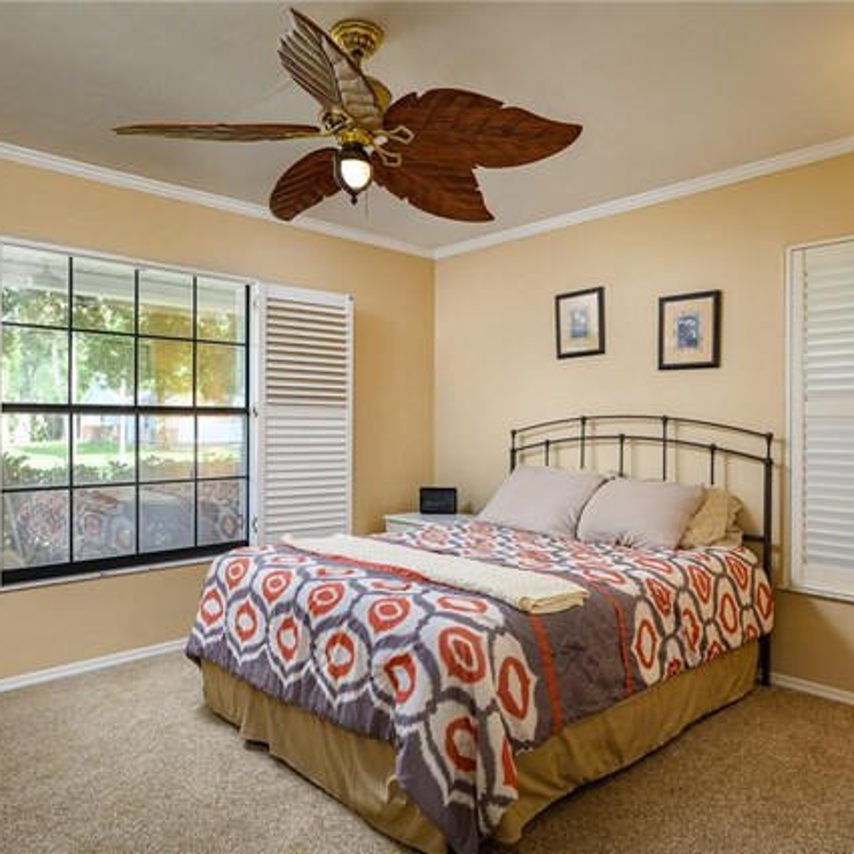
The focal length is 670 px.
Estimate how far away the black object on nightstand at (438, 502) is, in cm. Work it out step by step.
Opposite edges: (418, 501), (458, 501)
True span ≈ 27.7 cm
Span in pixels = 458 - 418 = 40 px
Distance from the camera = focal length · true span / span in pixels = 670 · 27.7 / 40 = 464.0 cm
